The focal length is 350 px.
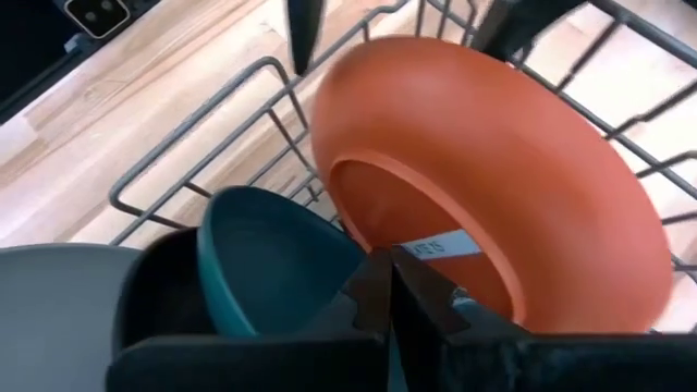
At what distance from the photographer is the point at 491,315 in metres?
0.063

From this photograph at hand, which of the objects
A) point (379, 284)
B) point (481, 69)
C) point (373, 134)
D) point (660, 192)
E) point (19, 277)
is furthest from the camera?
point (660, 192)

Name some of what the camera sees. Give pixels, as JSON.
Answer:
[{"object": "teal plate", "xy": [261, 256]}]

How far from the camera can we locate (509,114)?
95mm

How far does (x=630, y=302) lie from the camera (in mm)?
102

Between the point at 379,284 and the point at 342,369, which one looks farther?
the point at 379,284

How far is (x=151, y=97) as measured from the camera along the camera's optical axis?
34.6 cm

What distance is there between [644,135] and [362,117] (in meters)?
0.322

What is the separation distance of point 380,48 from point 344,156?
4.2cm

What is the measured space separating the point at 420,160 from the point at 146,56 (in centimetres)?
36.1

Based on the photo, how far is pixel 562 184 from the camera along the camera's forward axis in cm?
9.3

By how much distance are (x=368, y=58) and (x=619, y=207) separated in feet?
0.289

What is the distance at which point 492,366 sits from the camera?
0.042m

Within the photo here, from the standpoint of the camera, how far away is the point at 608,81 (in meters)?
0.327

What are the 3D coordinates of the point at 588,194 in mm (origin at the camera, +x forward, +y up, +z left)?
(92, 1, -63)

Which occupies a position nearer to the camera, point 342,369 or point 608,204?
point 342,369

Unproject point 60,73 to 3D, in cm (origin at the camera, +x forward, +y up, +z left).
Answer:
(35.6, 12.8, 29.6)

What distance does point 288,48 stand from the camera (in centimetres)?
35.2
